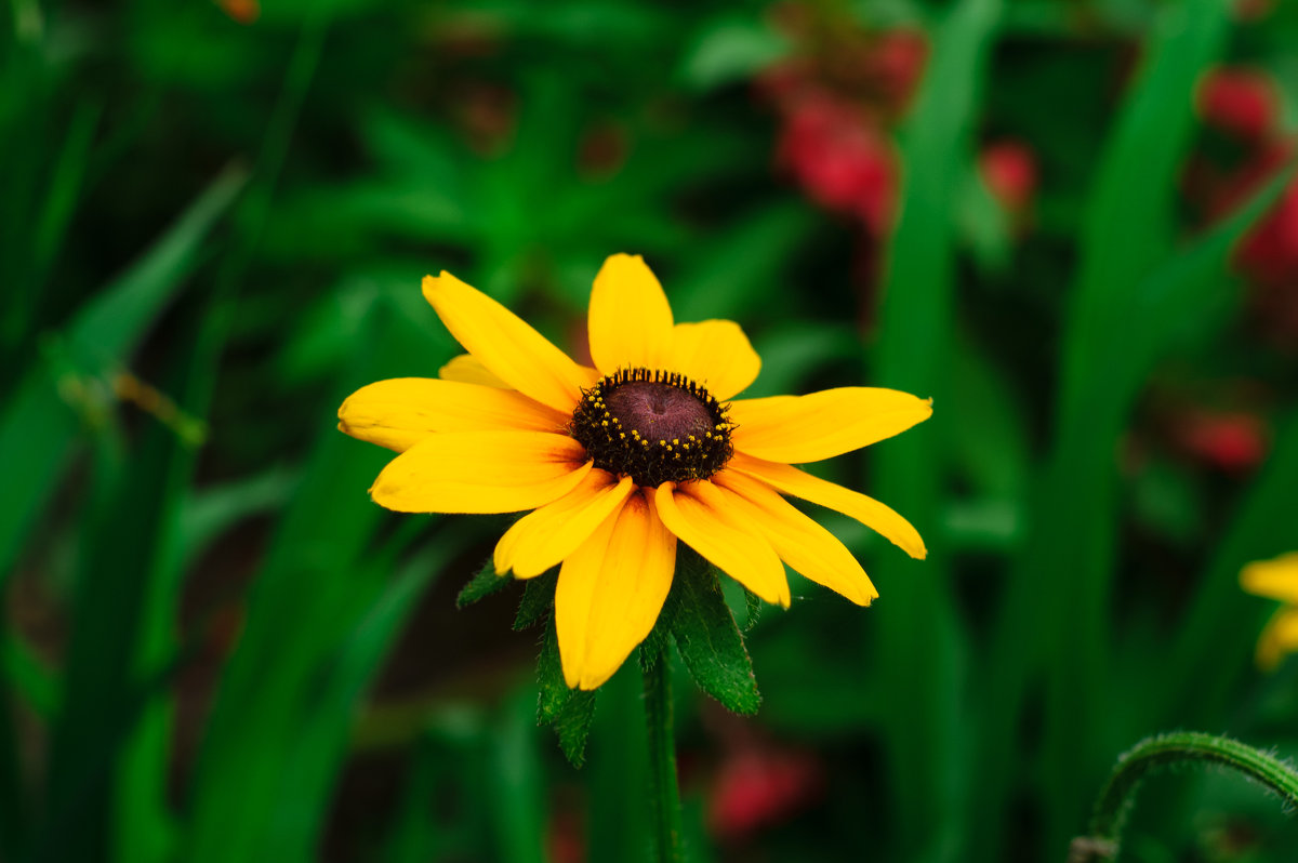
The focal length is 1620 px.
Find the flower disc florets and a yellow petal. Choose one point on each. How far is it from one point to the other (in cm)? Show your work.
Flower disc florets: pixel (653, 427), depth ≈ 19.3 cm
Yellow petal: pixel (439, 411), depth ≈ 18.9 cm
Offset across the image ≈ 2.5 cm
Depth offset = 19.3 − 18.9 = 0.4 cm
Distance = √(offset across the image² + depth offset²) = √(2.5² + 0.4²) = 2.5 cm
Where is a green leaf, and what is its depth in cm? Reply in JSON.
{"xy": [563, 701], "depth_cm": 17.4}
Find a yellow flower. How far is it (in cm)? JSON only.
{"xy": [624, 456], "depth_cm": 19.2}
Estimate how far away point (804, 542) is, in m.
0.183
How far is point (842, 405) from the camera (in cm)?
19.8
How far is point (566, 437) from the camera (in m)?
0.199
